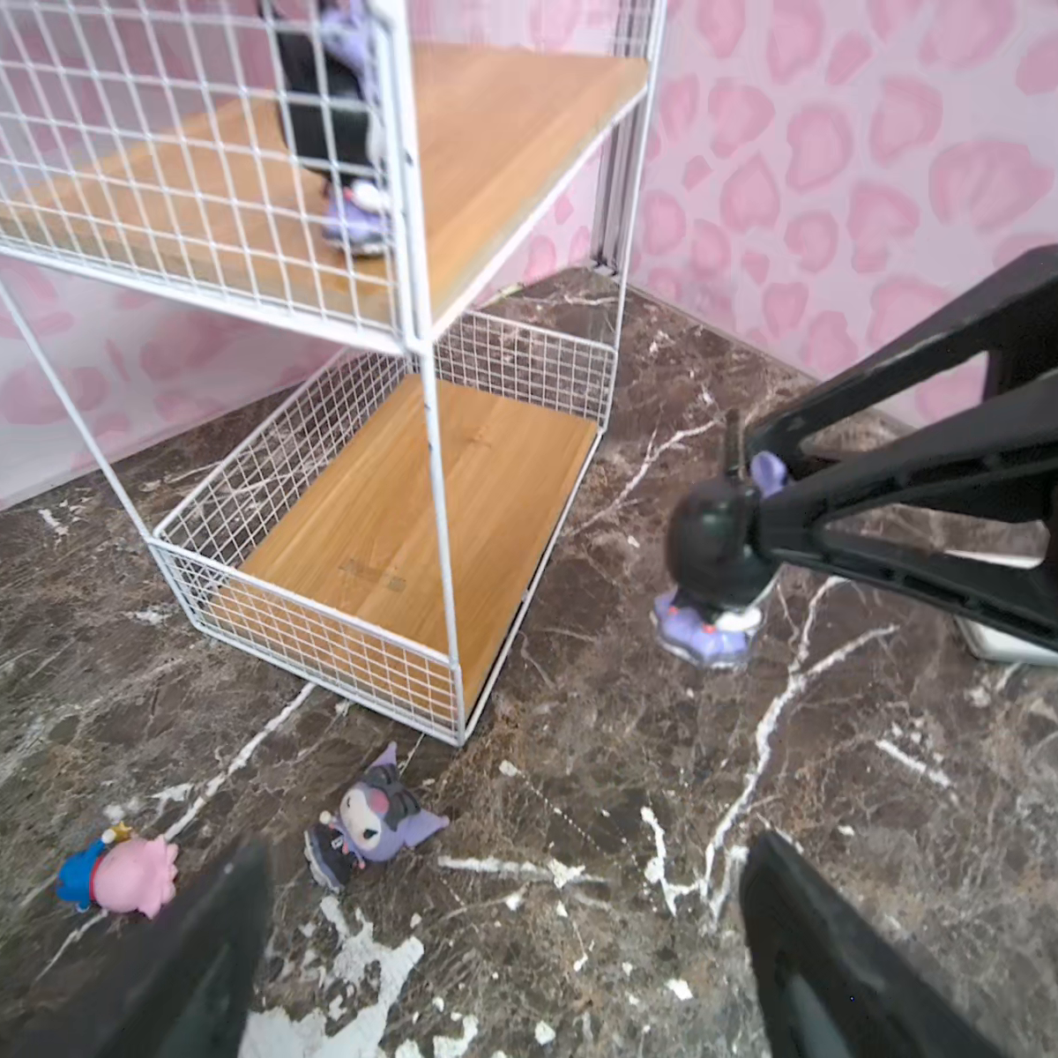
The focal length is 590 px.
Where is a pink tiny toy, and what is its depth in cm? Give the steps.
Position in the image: (116, 875)
Opposite edges: (65, 863), (176, 876)
Size in the image = sqrt((176 - 65)^2 + (876 - 863)^2) = 112 px
Physical size: about 5.1 cm
Depth = focal length * physical size / size in the image = 590 * 5.1 / 112 = 26.9 cm
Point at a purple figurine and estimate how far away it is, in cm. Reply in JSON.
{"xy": [381, 821], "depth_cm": 28.8}
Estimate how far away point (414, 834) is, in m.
0.292
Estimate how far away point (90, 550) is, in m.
0.439
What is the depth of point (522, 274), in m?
0.741
